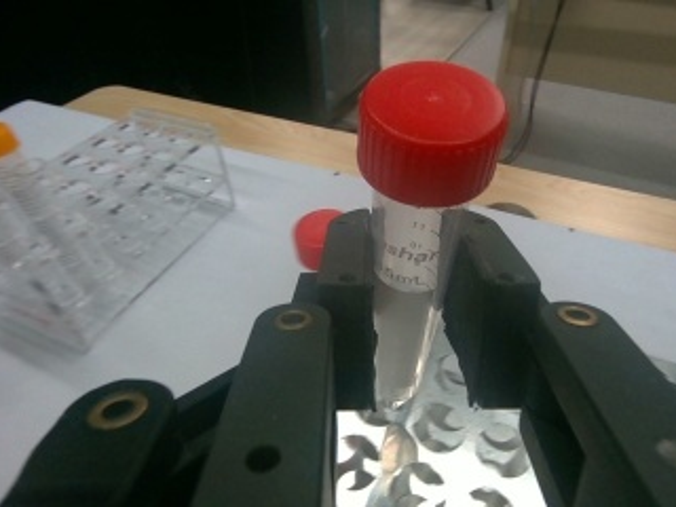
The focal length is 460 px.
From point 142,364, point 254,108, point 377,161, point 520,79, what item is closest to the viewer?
point 377,161

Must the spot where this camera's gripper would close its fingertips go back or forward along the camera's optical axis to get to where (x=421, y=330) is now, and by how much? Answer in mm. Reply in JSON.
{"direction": "back", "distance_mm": 19}

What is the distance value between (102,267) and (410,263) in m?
0.26

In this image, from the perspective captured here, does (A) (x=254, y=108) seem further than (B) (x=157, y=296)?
Yes

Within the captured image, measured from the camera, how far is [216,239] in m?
0.36

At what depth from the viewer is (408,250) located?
0.252 feet

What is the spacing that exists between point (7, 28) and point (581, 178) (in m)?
1.63

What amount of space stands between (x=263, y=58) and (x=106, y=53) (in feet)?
1.53

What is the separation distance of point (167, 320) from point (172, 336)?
15 millimetres

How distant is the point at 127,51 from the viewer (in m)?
1.20

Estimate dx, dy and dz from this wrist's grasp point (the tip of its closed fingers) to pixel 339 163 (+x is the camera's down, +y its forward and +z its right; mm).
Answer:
(-97, 353, -16)

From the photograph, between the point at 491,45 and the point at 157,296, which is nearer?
the point at 157,296

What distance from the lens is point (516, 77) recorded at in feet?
4.55

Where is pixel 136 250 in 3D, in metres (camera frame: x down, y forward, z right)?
(-0.002, 0.310, -0.131)

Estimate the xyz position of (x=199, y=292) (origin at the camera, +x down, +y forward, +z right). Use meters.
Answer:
(0.026, 0.320, -0.093)

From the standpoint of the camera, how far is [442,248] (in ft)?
0.25

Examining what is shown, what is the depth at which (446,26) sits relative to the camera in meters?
2.73

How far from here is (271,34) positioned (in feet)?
4.66

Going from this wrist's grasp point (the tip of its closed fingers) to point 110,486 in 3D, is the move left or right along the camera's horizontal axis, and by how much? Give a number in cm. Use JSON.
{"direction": "left", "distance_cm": 4.1}

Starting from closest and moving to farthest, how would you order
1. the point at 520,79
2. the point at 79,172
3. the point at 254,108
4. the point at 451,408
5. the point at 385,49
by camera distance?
1. the point at 451,408
2. the point at 79,172
3. the point at 520,79
4. the point at 254,108
5. the point at 385,49

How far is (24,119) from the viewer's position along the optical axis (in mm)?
525

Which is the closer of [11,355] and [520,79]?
[11,355]

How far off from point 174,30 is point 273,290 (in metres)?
1.22

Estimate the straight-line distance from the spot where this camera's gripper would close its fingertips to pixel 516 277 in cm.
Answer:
3.8

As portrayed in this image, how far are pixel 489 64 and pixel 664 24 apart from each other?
1.23 m

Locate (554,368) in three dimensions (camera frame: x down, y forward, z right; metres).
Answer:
(0.017, 0.065, 0.032)

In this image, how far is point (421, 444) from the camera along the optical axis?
15.7cm
